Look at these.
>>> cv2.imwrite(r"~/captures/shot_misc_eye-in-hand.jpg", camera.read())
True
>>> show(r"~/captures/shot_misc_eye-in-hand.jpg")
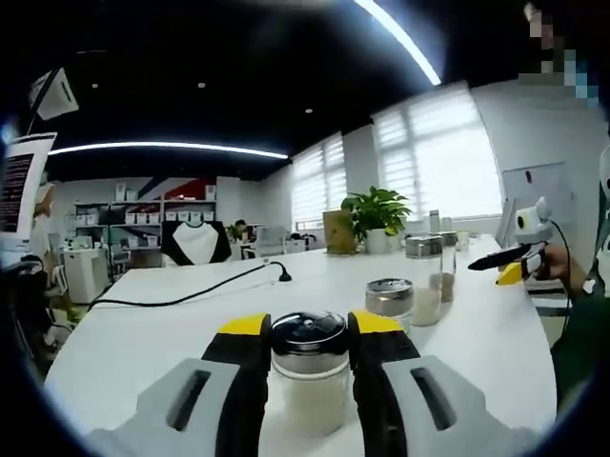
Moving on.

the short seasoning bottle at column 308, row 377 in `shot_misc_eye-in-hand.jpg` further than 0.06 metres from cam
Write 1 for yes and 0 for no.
1

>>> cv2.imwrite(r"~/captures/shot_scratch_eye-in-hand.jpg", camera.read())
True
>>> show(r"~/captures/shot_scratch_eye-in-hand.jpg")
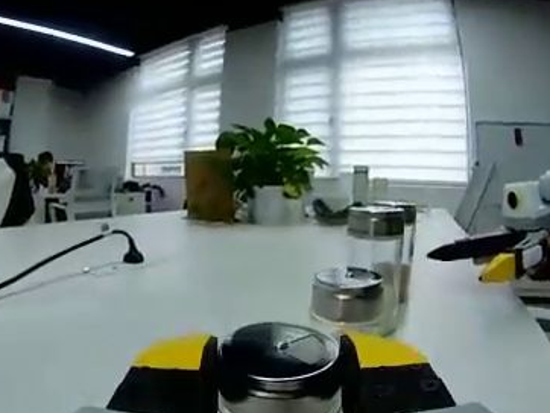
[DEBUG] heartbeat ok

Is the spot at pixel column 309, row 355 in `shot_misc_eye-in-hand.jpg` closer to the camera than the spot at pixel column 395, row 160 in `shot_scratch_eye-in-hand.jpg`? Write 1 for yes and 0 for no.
1

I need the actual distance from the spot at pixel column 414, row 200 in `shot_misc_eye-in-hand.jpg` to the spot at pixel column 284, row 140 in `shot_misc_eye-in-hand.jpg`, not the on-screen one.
2.66 metres.

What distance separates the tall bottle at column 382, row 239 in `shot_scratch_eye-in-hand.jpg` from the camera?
0.27 metres.

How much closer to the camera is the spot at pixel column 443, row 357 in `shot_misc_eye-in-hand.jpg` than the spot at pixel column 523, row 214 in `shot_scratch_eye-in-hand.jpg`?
0.18 metres.

